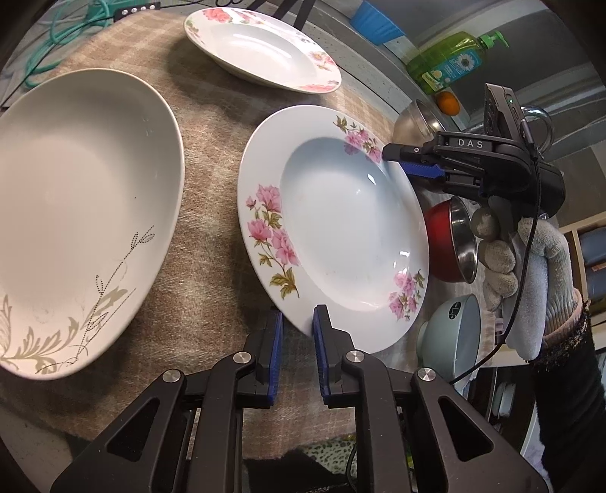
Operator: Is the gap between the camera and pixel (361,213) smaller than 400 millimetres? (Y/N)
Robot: Y.
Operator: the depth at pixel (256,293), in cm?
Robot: Its depth is about 14.2 centimetres.
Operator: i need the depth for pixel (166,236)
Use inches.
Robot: It's roughly 3.3 inches from the lens.
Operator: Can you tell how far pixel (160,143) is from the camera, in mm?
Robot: It's roughly 96 millimetres from the lens.
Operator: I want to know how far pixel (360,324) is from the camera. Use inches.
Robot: Approximately 5.9 inches.
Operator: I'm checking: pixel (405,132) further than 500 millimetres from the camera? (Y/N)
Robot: N.
